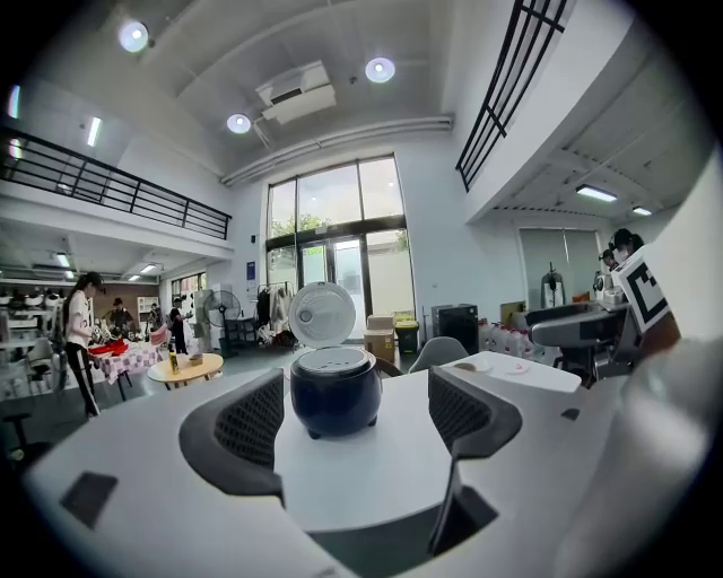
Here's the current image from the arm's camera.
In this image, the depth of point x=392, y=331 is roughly 115.5 inches.
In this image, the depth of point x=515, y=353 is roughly 83.4 inches.
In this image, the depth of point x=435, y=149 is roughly 132.4 inches.
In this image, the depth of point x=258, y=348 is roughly 153.5 inches.
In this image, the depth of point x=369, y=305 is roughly 150.7 inches.
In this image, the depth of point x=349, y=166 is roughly 160.9 inches.
